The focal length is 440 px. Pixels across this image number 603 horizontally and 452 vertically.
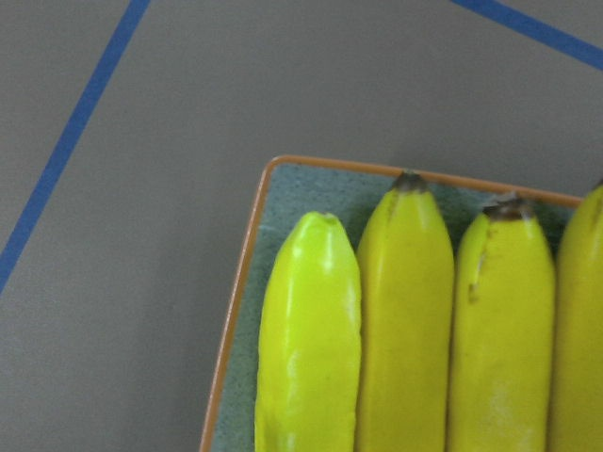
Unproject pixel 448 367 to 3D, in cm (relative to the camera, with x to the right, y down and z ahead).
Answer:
(5.4, 5.1, 16.0)

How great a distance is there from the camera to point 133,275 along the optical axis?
237mm

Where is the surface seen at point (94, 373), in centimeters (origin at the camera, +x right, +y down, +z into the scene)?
(-11.2, 7.9, 23.7)

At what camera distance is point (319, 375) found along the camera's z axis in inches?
6.00

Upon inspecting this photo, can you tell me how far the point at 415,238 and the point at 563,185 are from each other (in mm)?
120

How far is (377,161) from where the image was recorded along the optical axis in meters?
0.229

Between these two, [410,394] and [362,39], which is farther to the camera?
[362,39]

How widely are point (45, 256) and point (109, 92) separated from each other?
9.7 cm

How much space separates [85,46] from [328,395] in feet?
0.734

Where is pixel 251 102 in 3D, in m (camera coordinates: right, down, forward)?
(-0.027, -0.068, 0.235)

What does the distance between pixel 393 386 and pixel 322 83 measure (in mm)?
156

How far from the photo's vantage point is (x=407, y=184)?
155 millimetres

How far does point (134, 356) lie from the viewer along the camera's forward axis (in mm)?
236

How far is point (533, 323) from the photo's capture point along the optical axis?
0.150 metres

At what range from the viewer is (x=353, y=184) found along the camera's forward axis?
6.68 inches

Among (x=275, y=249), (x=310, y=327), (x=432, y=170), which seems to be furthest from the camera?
(x=432, y=170)

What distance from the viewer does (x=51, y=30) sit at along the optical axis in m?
0.243

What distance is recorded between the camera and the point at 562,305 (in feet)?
0.489

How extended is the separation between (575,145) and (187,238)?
0.681ft

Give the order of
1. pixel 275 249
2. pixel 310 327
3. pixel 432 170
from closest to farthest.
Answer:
pixel 310 327
pixel 275 249
pixel 432 170

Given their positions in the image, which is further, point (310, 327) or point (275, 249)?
point (275, 249)

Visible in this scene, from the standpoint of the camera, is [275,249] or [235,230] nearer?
[275,249]

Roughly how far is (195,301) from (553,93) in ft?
0.709
